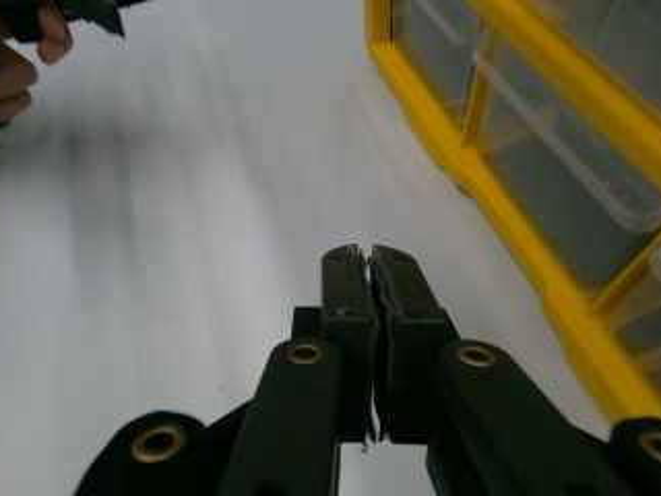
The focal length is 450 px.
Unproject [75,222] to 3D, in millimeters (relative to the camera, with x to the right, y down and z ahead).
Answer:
(-181, -18, 312)

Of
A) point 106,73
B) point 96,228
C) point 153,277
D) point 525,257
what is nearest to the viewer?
point 525,257

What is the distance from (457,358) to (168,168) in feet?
1.00

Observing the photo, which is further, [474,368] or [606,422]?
[606,422]

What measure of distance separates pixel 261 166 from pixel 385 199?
0.09 meters

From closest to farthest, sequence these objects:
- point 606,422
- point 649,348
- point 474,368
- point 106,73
point 474,368 → point 649,348 → point 606,422 → point 106,73

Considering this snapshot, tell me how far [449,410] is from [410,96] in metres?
0.28

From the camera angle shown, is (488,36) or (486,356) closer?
(486,356)

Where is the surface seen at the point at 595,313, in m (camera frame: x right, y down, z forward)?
(0.123, 0.030, 0.210)

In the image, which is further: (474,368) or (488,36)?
(488,36)

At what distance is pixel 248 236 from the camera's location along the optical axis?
291 millimetres

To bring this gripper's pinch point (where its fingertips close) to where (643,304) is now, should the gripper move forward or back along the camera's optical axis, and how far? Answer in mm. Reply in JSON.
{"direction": "forward", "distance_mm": 69}

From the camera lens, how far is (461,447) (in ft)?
0.21

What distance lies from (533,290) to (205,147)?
9.67 inches

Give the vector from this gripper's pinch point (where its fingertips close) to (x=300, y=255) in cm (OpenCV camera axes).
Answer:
(-2.5, -0.2, 16.6)

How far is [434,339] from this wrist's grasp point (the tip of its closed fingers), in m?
0.04

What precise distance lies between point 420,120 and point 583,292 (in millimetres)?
150

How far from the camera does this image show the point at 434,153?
0.30 m

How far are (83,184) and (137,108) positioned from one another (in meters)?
0.08

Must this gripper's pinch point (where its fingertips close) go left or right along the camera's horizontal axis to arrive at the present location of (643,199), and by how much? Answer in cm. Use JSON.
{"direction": "right", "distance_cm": 10.1}

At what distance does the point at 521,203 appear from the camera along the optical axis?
24.7cm

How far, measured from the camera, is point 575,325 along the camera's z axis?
0.704ft

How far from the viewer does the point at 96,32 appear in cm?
44.6

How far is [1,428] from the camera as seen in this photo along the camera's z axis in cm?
24.0

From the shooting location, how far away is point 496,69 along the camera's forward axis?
204mm

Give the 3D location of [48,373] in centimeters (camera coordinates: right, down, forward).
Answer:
(-16.3, 7.2, 25.4)

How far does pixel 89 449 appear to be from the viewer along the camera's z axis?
229mm
